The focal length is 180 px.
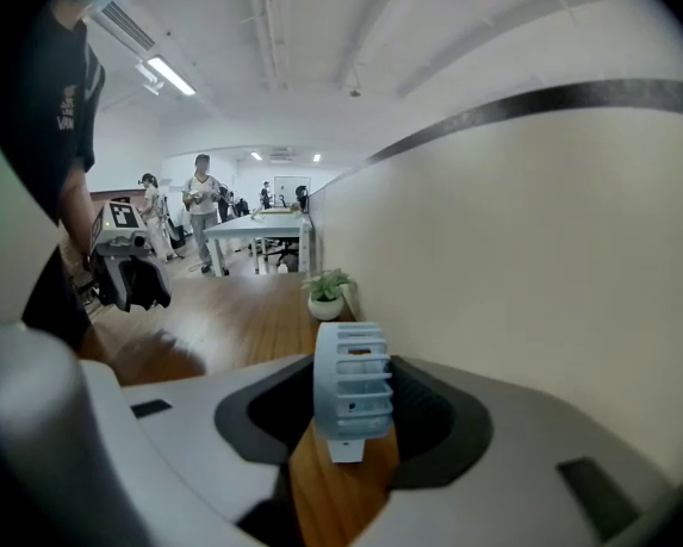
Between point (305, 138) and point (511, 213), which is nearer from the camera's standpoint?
point (511, 213)

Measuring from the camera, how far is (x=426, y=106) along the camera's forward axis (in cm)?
292.9

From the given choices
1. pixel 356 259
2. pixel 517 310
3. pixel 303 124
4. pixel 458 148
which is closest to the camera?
pixel 517 310

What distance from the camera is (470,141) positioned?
72 millimetres

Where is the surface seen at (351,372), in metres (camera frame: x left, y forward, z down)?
(-0.004, 0.088, 0.052)

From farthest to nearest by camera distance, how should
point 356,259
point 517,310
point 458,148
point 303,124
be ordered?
1. point 303,124
2. point 356,259
3. point 458,148
4. point 517,310

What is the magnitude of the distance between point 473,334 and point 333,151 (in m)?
4.458

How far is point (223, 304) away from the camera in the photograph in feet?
1.130

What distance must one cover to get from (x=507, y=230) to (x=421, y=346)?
0.350 ft

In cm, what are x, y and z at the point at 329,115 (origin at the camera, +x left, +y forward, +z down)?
(32.0, 310.0, -340.9)

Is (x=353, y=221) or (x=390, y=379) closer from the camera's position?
(x=390, y=379)

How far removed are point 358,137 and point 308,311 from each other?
4386 mm

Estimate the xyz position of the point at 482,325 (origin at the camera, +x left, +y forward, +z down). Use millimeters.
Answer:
(-75, 78, 29)

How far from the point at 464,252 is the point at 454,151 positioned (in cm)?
6.4

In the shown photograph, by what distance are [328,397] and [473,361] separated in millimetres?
82

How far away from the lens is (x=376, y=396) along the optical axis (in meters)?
0.079

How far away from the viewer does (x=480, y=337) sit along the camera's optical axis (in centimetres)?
7.8

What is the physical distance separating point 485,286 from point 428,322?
0.186 ft

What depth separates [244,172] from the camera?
13.776 feet

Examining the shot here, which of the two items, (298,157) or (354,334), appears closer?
(354,334)

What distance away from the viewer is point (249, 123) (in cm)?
291.3

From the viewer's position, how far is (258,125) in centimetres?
297.6

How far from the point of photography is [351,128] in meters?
3.289
